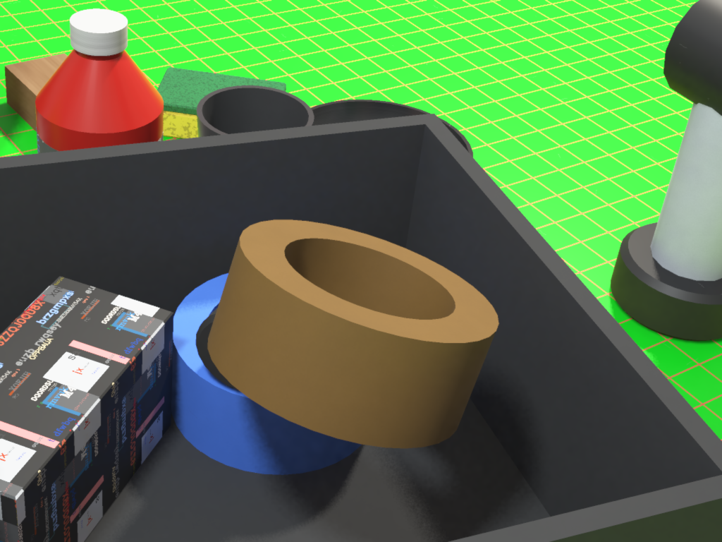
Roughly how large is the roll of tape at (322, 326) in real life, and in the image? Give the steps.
Physical span ≈ 11.0 cm
Endpoints: (222, 293), (476, 378)
Apparent span = √((476 − 222)² + (378 − 293)²) = 268 px
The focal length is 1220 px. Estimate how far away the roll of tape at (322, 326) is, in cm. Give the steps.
Depth = focal length × physical span ÷ apparent span = 1220 × 11.0 ÷ 268 = 50.1 cm
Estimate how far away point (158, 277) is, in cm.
66.8
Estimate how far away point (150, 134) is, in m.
0.67
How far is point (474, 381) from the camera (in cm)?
50.9
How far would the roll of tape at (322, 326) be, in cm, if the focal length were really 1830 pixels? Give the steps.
Depth = focal length × physical span ÷ apparent span = 1830 × 11.0 ÷ 268 = 75.1 cm
